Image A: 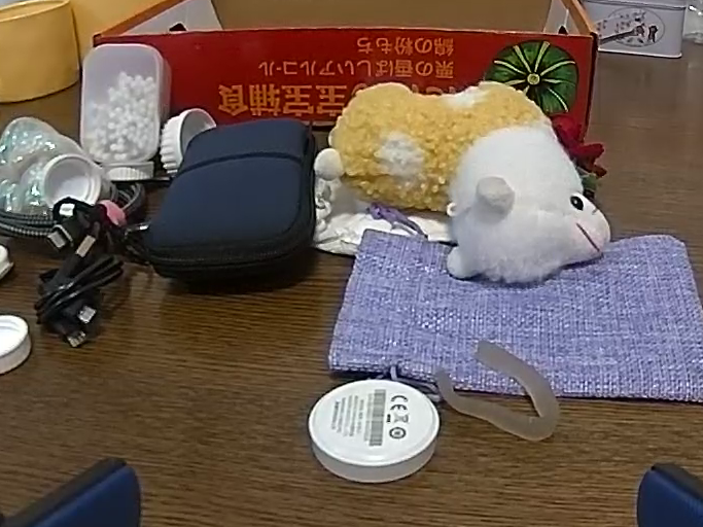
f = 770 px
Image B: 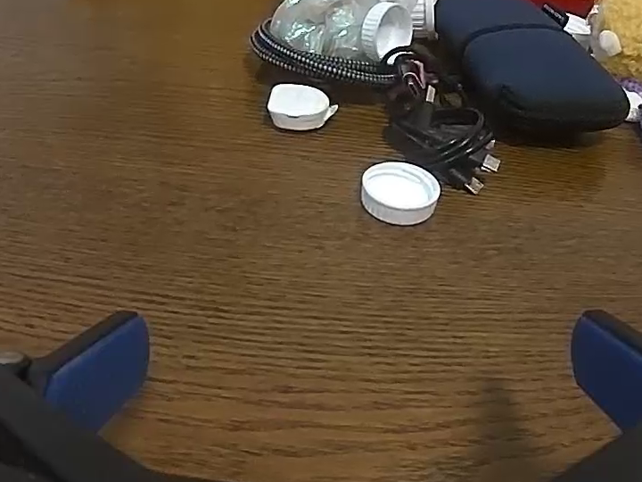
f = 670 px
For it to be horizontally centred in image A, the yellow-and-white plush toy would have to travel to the left.
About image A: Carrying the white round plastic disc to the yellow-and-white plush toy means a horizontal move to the right in the frame.
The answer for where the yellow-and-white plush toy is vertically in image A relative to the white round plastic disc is up.
